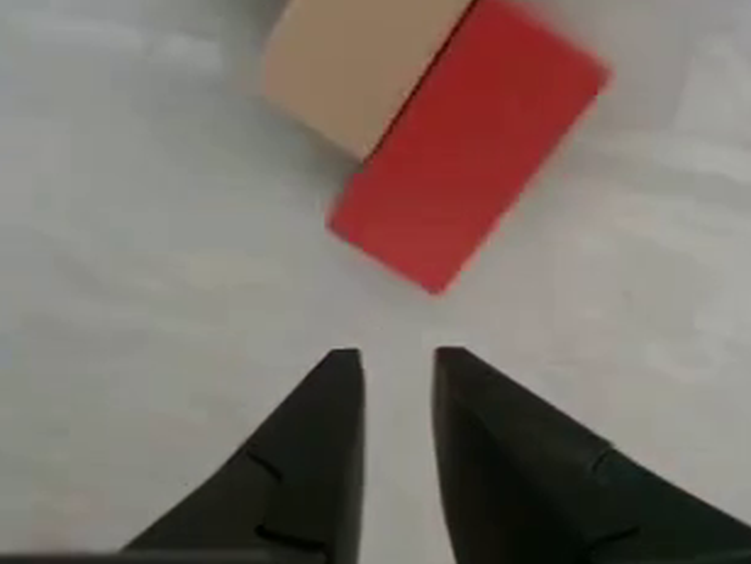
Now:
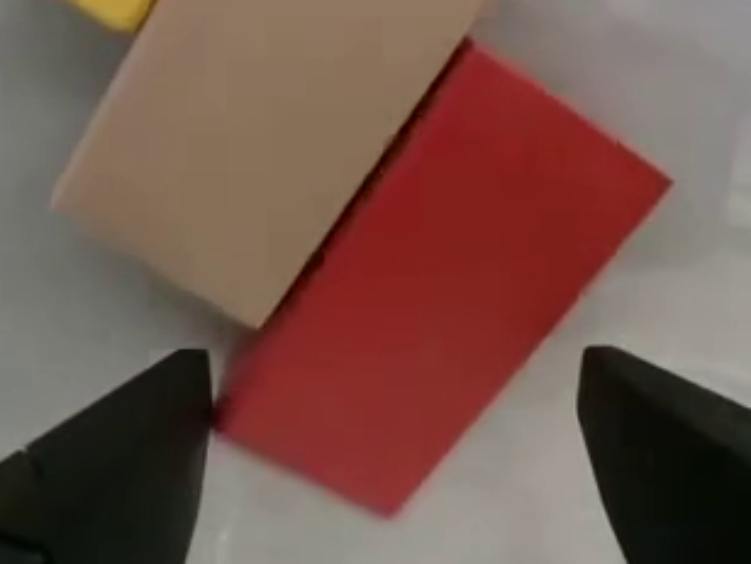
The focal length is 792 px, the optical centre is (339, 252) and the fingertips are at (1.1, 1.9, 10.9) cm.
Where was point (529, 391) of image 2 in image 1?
[523, 214]
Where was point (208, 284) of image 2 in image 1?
[335, 135]
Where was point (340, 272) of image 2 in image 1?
[406, 134]
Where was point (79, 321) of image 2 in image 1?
[252, 155]
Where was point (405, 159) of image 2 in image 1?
[446, 64]
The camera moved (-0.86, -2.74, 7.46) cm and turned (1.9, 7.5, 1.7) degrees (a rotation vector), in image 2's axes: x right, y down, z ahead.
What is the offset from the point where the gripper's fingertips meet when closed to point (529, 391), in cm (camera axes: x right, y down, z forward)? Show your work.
In image 1: (523, 214)
Lens distortion: small
With the camera's turn undone = (523, 214) rotated by (-1.9, -7.5, -1.7) degrees = (415, 237)
Disparity in y = 237 - 391 = -154 px
Pixels from centre = 237 - 252 = -15 px
Depth = (focal length × move down - pixels from centre × move ahead) / disparity = (792 × (-2.74) - (-15) × 7.46) / (-154) = (-2170.08 - (-111.9)) / (-154) = -2058.18 / (-154) = 13.4 cm
Right of the camera = (x - centre x) × depth / focal length = (529 - 339) × 13.4 / 792 = 3.2 cm
Down from the camera = (y - centre y) × depth / focal length = (391 - 252) × 13.4 / 792 = 2.4 cm
From the fingertips = (right, down, depth) - fingertips = (3.2, 2.4, 13.4) - (1.1, 1.9, 10.9) = (2.1, 0.5, 2.5) cm
Would closing now pinch that exact spot? no
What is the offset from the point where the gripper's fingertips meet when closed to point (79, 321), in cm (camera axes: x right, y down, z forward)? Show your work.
In image 1: (252, 155)
Lens distortion: small
With the camera's turn undone = (252, 155) rotated by (-1.9, -7.5, -1.7) degrees = (143, 184)
Disparity in y = 184 - 321 = -137 px
Pixels from centre = 184 - 252 = -68 px
Depth = (focal length × move down - pixels from centre × move ahead) / disparity = (792 × (-2.74) - (-68) × 7.46) / (-137) = (-2170.08 - (-507.28)) / (-137) = -1662.8 / (-137) = 12.1 cm
Right of the camera = (x - centre x) × depth / focal length = (79 - 339) × 12.1 / 792 = -4.0 cm
Down from the camera = (y - centre y) × depth / focal length = (321 - 252) × 12.1 / 792 = 1.1 cm
From the fingertips = (right, down, depth) - fingertips = (-4.0, 1.1, 12.1) - (1.1, 1.9, 10.9) = (-5.1, -0.8, 1.2) cm
Would closing now pinch that exact spot? no
